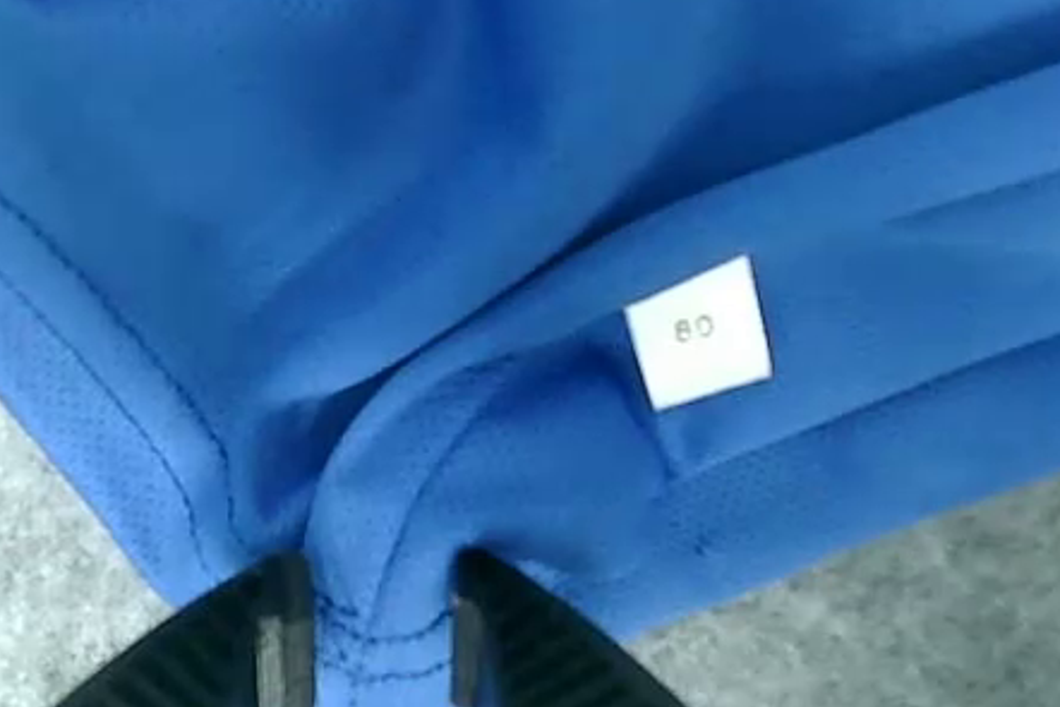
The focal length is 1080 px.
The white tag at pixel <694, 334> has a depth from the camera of 12.8 centimetres.
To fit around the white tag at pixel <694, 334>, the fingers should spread 1.5 centimetres.
